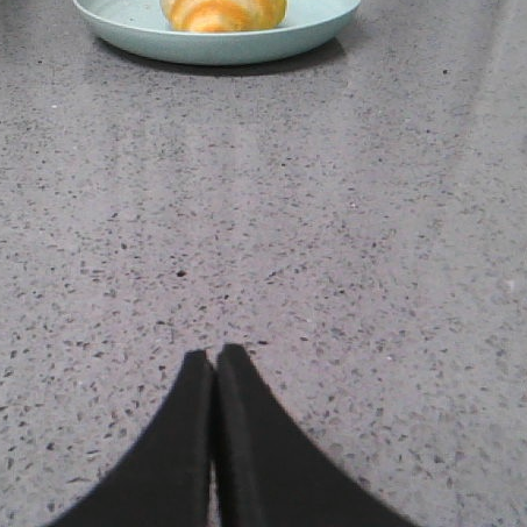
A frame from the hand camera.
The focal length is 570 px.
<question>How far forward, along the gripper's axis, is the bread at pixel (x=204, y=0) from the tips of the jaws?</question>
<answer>279 mm more.</answer>
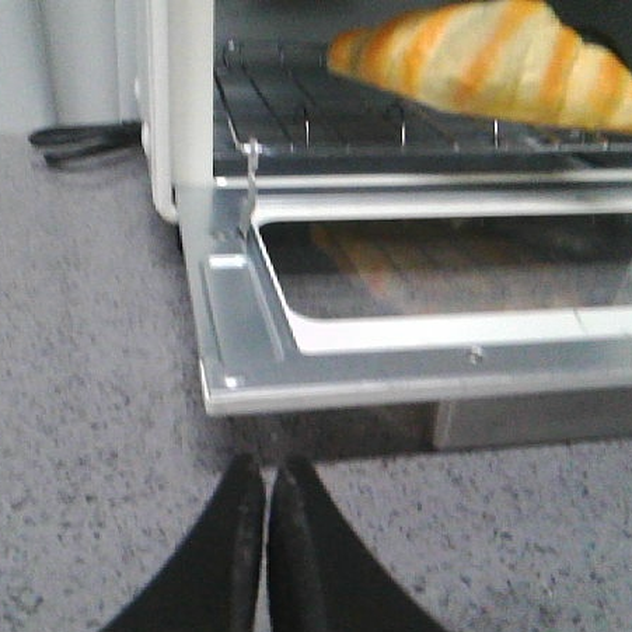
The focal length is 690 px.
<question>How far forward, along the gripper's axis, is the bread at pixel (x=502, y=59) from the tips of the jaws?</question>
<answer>209 mm more.</answer>
